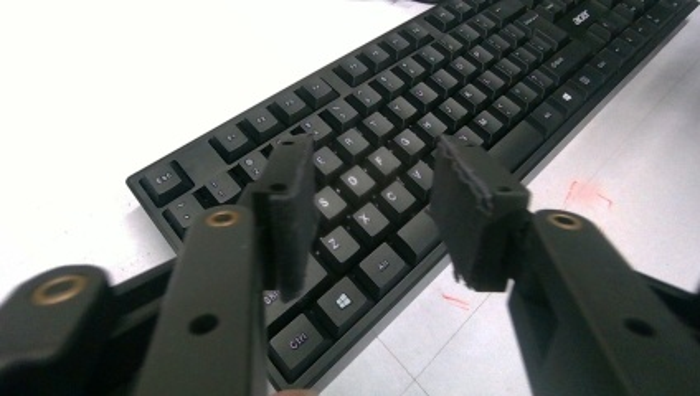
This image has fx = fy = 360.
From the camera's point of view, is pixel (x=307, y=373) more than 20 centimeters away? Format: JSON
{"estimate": false}

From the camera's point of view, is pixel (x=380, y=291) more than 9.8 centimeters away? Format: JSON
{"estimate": true}

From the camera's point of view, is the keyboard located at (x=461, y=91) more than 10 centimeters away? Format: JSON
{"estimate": true}

